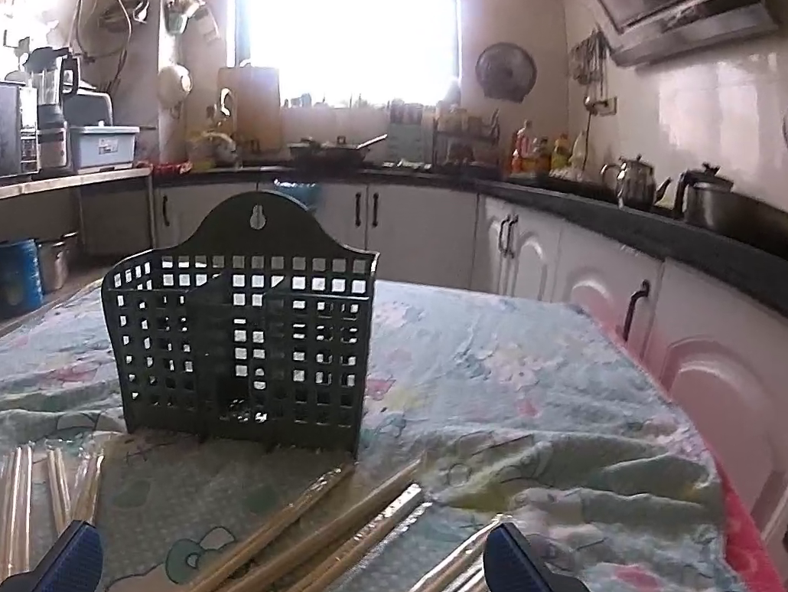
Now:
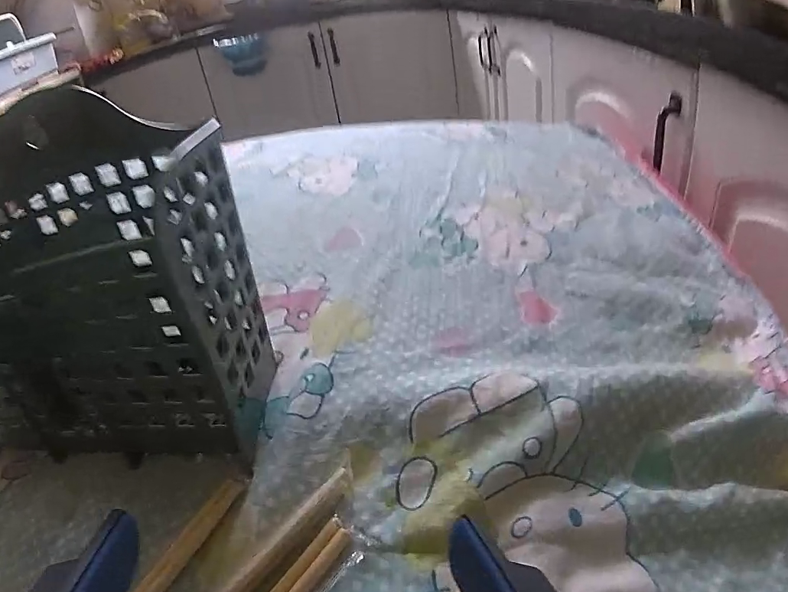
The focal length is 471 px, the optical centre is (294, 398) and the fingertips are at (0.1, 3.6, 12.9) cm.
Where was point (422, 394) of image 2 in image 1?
[462, 433]
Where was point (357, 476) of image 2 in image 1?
[425, 470]
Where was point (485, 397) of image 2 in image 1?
[498, 437]
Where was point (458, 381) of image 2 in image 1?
[482, 430]
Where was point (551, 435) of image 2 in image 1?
[536, 456]
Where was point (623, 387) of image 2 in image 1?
[577, 439]
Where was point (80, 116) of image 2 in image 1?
[296, 221]
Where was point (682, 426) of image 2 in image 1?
[616, 464]
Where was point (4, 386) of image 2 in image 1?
[196, 371]
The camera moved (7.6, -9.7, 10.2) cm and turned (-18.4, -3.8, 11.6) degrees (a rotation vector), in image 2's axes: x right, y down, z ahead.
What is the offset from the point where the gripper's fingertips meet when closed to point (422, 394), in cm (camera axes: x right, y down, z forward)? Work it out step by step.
Same point in image 1: (462, 433)
Lens distortion: small
Corrected for the turn = (462, 433) rotated by (18.4, 3.8, -11.6) degrees = (494, 238)
Disparity in y = 238 - 394 = -156 px
Pixels from centre = 238 - 398 = -160 px
Depth = (focal length * move down - pixels from centre * move ahead) / disparity = (471 * (-9.7) - (-160) * 10.2) / (-156) = (-4568.7 - (-1632)) / (-156) = -2936.7 / (-156) = 18.8 cm
Right of the camera ≈ 5.3 cm
Down from the camera ≈ -0.2 cm
From the fingertips = (right, down, depth) - fingertips = (5.3, -0.2, 18.8) - (0.1, 3.6, 12.9) = (5.2, -3.8, 5.9) cm
Would closing now pinch that exact spot? no
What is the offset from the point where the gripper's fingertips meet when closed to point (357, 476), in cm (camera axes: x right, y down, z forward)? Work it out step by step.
Same point in image 1: (425, 470)
Lens distortion: small
Corrected for the turn = (425, 470) rotated by (18.4, 3.8, -11.6) degrees = (458, 286)
Disparity in y = 286 - 476 = -190 px
Pixels from centre = 286 - 398 = -112 px
Depth = (focal length * move down - pixels from centre * move ahead) / disparity = (471 * (-9.7) - (-112) * 10.2) / (-190) = (-4568.7 - (-1142.4)) / (-190) = -3426.3 / (-190) = 18.0 cm
Right of the camera = (x - centre x) * depth / focal length = (357 - 294) * 18.0 / 471 = 2.4 cm
Down from the camera = (y - centre y) * depth / focal length = (476 - 398) * 18.0 / 471 = 3.0 cm
From the fingertips = (right, down, depth) - fingertips = (2.4, 3.0, 18.0) - (0.1, 3.6, 12.9) = (2.3, -0.6, 5.1) cm
Would closing now pinch that exact spot? no
